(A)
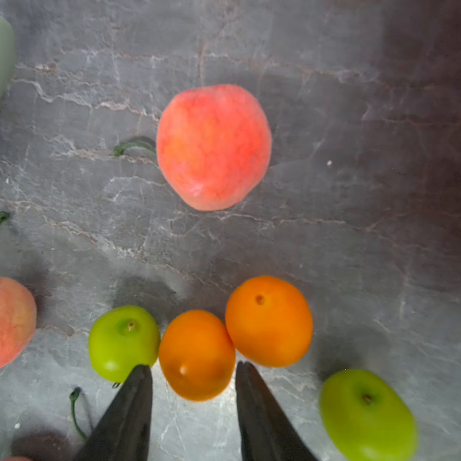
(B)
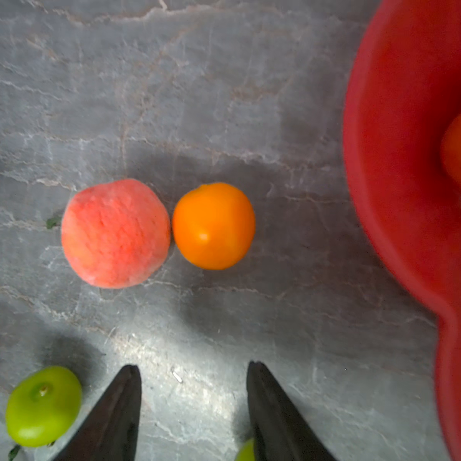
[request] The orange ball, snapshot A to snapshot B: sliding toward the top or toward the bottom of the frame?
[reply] Toward the top
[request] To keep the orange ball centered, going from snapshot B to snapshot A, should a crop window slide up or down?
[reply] Down
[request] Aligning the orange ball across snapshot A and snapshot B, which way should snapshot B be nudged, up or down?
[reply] Down
